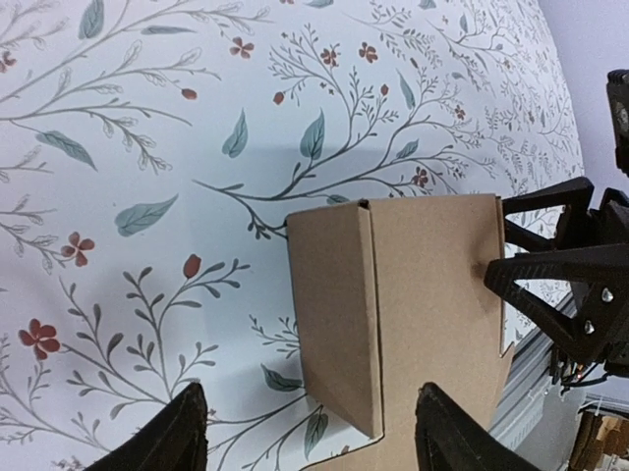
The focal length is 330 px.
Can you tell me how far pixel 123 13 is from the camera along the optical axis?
130 mm

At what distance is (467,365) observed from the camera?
0.515 ft

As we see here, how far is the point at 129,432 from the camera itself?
0.13 metres

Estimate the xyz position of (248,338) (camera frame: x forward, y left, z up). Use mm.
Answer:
(162, 32, -54)

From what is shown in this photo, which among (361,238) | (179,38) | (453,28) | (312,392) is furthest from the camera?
(453,28)

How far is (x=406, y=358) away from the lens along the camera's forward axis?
0.434 feet

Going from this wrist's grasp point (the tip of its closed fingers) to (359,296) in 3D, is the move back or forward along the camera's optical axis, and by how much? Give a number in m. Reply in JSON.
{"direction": "forward", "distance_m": 0.035}

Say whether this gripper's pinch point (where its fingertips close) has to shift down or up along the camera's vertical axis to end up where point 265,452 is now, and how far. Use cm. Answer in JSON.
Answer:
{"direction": "down", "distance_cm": 7.5}

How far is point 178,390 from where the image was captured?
0.14 m

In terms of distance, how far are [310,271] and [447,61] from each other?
0.23 metres

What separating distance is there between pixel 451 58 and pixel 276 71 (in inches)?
7.30

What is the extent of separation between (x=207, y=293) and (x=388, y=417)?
10.0 centimetres

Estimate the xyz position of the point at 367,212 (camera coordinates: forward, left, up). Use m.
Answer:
(0.124, -0.021, 0.007)

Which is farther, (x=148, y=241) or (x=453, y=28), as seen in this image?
(x=453, y=28)

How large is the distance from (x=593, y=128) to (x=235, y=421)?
72.3 centimetres

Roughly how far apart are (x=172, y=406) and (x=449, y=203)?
141 millimetres

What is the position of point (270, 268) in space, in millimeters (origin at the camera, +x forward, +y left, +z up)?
(170, 21, -19)

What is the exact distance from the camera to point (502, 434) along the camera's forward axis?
29.8 cm

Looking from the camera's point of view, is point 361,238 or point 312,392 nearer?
point 361,238

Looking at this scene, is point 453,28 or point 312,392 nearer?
point 312,392

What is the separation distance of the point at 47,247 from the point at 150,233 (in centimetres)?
5.0

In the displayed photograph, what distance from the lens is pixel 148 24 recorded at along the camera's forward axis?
138mm

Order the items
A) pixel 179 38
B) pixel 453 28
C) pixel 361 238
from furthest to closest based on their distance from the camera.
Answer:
pixel 453 28 → pixel 179 38 → pixel 361 238

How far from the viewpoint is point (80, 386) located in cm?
11.8

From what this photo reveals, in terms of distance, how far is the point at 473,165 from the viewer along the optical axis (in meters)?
0.27

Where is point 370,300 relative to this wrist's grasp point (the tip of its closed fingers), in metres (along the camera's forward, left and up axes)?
(0.032, -0.022, 0.026)

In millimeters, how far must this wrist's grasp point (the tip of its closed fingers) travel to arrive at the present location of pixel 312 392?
85
